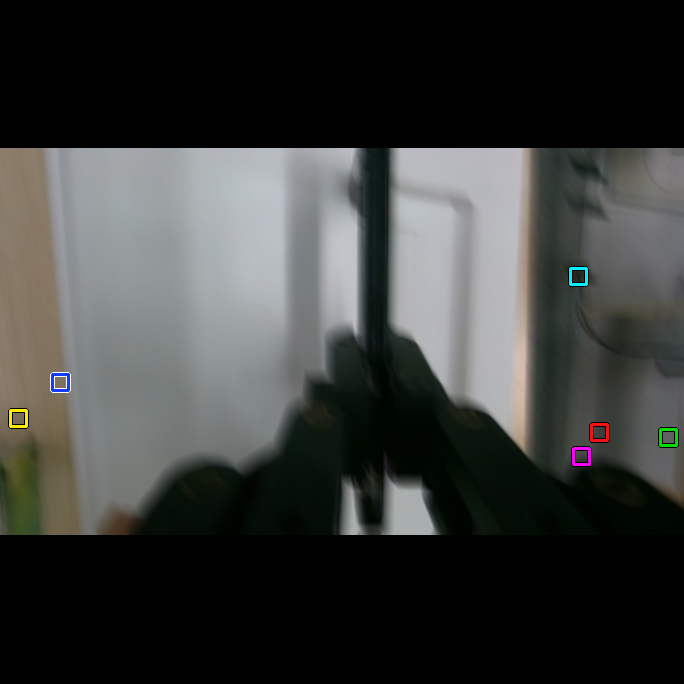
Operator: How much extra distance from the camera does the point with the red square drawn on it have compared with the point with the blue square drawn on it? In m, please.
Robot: approximately 1.20 metres
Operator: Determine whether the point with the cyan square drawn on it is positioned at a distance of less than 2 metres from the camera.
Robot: yes
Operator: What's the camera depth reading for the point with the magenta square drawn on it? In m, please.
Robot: approximately 1.39 metres
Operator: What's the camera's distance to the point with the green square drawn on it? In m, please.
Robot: approximately 1.62 metres
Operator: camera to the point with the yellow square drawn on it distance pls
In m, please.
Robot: approximately 0.22 metres
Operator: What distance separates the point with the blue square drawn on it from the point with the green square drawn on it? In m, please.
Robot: approximately 2.24 metres
